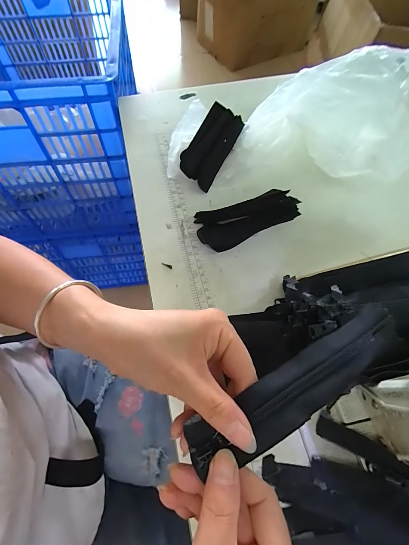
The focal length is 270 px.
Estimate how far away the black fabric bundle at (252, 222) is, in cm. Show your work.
Edges: (196, 234), (300, 202)
Physical size ≈ 13.8 cm
Size in the image = sqrt((300 - 196)^2 + (234 - 202)^2) = 109 px
Distance = focal length * physical size / size in the image = 270 * 13.8 / 109 = 34.2 cm
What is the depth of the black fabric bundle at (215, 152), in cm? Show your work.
Edges: (231, 111), (190, 179)
Physical size ≈ 11.4 cm
Size in the image = sqrt((231 - 190)^2 + (179 - 111)^2) = 79 px
Distance = focal length * physical size / size in the image = 270 * 11.4 / 79 = 39.0 cm
